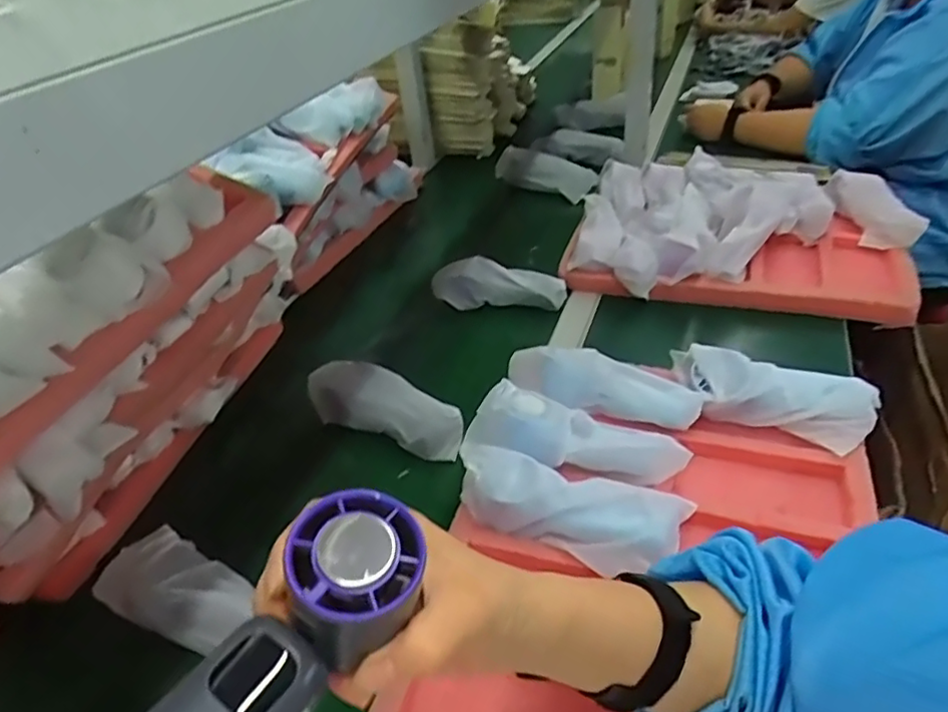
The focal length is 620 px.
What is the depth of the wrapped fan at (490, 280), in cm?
84.9
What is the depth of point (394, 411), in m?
0.637
